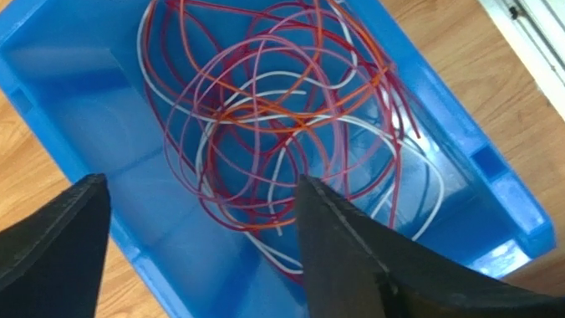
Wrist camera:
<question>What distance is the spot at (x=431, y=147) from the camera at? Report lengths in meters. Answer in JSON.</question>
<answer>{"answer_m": 0.315}</answer>
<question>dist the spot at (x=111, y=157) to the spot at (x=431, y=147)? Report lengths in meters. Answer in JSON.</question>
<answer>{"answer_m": 0.175}</answer>
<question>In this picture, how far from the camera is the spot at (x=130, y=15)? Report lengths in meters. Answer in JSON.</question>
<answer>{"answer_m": 0.300}</answer>
